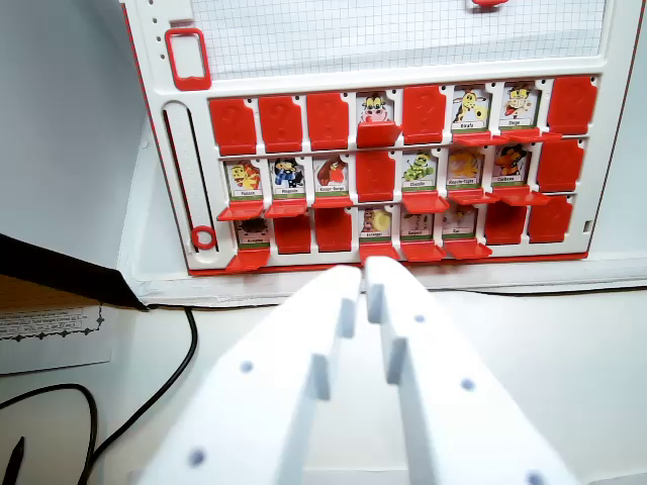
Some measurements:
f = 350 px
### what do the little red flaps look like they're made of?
plastic

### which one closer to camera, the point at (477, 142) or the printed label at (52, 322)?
That would be the point at (477, 142).

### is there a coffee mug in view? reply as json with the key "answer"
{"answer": "no"}

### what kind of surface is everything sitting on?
a plain white surface

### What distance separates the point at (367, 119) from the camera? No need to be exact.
Roughly 9 in from the viewpoint.

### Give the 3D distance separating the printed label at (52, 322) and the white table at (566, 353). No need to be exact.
Close to 16 in.

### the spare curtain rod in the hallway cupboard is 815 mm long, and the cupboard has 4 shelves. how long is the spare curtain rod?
the spare curtain rod is 815 mm long.

